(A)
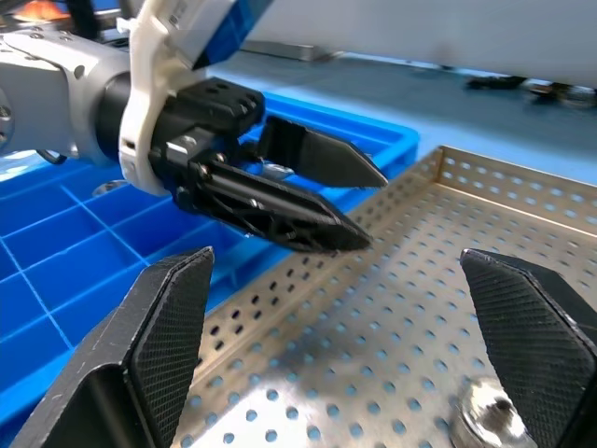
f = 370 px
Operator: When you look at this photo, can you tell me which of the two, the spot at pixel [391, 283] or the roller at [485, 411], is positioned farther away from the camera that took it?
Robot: The spot at pixel [391, 283].
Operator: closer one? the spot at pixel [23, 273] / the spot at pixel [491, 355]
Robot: The spot at pixel [491, 355].
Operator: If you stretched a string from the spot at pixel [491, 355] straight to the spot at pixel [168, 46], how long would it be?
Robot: 6.1 in.
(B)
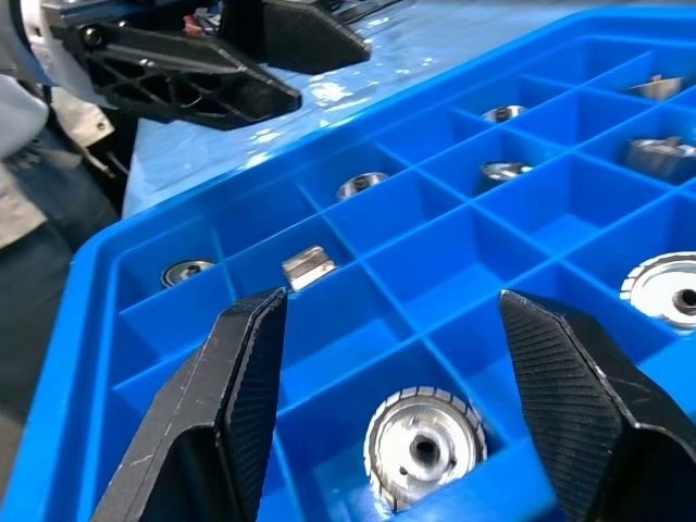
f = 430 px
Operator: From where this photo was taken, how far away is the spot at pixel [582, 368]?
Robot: 2.7 in.
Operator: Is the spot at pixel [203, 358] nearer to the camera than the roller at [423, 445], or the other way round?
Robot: The spot at pixel [203, 358].
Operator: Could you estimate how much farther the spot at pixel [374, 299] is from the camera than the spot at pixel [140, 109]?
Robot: 1.7 in.
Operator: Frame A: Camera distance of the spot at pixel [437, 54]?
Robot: 25.4 in.
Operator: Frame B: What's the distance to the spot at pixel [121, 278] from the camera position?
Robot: 9.1 in.
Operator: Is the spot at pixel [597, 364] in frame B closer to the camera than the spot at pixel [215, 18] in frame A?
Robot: Yes.
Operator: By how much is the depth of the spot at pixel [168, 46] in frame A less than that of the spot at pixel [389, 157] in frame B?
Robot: 4.0 in.
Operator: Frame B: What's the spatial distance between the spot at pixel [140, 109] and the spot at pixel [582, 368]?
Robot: 5.9 in.
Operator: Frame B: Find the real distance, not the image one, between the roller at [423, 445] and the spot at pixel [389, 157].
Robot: 6.7 in.
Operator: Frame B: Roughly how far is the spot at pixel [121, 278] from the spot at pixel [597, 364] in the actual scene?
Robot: 9.0 in.
